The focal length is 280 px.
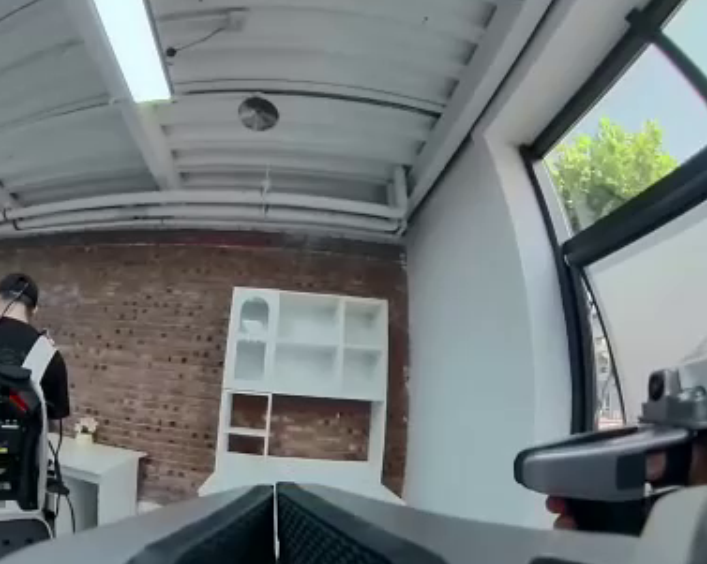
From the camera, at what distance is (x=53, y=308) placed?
4.960ft

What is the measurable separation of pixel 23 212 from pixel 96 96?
1.243m

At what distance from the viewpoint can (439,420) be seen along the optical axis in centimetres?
163.4

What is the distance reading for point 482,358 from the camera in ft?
4.722

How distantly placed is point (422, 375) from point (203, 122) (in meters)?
2.241

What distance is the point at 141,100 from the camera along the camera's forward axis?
102.7 cm

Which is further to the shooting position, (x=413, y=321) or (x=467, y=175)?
(x=413, y=321)

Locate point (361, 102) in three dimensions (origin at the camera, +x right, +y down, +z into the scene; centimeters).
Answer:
(9.2, -109.5, 169.2)

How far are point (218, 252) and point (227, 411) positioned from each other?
1241 mm

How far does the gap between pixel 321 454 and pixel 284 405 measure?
0.430 metres

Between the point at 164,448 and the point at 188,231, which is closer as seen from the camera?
the point at 164,448

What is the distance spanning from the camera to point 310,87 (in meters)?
1.558

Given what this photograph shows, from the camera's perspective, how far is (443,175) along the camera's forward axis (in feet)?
6.704

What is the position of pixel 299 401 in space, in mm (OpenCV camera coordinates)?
(-345, 815, 1798)

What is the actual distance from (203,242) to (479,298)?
195.5cm

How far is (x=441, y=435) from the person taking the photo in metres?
1.580

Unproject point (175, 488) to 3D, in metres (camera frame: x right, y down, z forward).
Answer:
(-1.140, 1.388, 1.328)

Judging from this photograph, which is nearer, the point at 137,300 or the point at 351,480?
the point at 351,480

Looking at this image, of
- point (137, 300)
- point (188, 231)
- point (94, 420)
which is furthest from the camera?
point (188, 231)

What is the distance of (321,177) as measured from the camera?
88.55 inches

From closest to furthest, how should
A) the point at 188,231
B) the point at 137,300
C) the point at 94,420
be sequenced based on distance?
the point at 94,420
the point at 137,300
the point at 188,231

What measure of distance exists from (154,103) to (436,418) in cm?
263.1

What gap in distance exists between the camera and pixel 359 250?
2.381 metres
